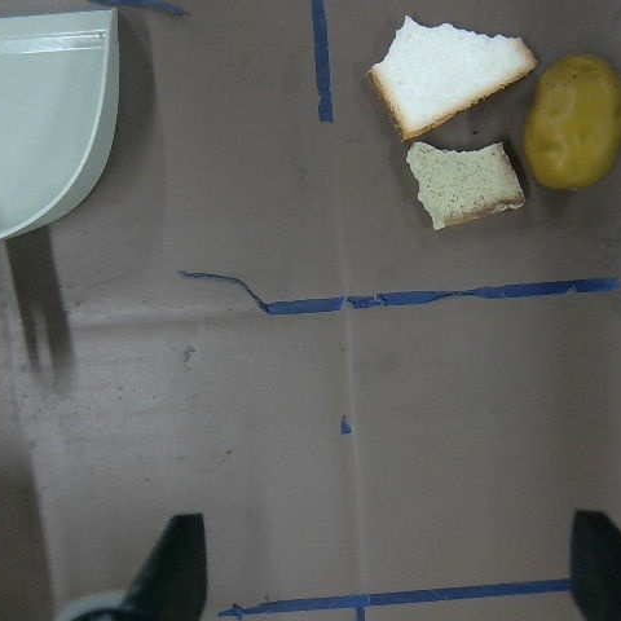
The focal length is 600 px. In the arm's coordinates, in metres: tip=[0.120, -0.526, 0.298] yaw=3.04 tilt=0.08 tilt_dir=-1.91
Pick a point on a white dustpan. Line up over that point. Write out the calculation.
White dustpan: pixel (21, 89)
Going straight down, the gripper lands at: (351, 372)
Gap right in the picture ≈ -0.237 m
Gap up in the picture ≈ 0.214 m
Picture right, in the arm's axes = (cos(yaw), sin(yaw)) = (cos(3.04), sin(3.04)) = (-0.995, 0.101)
Picture up, in the arm's axes = (-sin(yaw), cos(yaw)) = (-0.101, -0.995)
Move = gap right × picture right + gap up × picture up = -0.237 × (-0.995, 0.101) + 0.214 × (-0.101, -0.995) = (0.214, -0.237) m
Goal = tip + move = (0.120, -0.526) + (0.214, -0.237) = (0.334, -0.763) m
Length of the move = √(0.214² + (-0.237)²) = 0.319 m
Lined up before the move (within 0.02 m)? 0.319 ≥ 0.02, so no
